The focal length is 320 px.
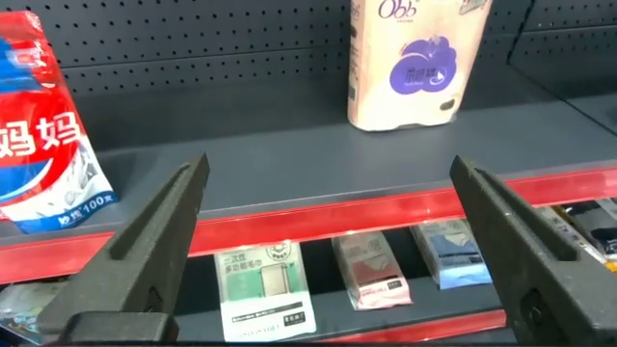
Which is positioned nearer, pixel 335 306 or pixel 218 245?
pixel 218 245

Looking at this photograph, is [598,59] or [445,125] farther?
[598,59]

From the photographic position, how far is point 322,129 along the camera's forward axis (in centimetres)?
45.3

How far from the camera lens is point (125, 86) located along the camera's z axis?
54.3 cm

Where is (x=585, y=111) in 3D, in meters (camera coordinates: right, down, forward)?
(0.411, -0.099, 0.462)

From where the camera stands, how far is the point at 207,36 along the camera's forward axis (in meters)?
0.511

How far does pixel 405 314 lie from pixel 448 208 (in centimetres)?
38.6

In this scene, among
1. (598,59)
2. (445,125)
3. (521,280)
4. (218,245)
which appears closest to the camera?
(521,280)

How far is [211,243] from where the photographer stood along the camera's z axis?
1.126 ft

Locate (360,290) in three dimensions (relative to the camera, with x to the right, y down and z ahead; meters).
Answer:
(0.109, 0.234, 0.655)

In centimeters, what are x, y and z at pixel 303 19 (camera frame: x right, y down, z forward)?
(-0.7, -25.8, 51.1)

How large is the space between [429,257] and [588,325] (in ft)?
2.345

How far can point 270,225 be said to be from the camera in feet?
1.121

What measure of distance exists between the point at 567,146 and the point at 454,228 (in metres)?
0.398

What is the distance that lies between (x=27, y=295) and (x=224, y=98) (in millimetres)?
471

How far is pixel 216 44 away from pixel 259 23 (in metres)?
0.080

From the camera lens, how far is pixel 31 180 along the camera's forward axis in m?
0.309

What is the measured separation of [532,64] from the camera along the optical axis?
1.942ft

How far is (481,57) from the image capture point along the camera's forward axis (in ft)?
1.954

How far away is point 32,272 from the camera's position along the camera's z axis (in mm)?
344

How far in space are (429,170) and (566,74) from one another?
1.303 feet

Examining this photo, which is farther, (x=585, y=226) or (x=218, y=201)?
(x=585, y=226)

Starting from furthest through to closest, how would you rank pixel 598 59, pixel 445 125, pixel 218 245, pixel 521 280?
1. pixel 598 59
2. pixel 445 125
3. pixel 218 245
4. pixel 521 280
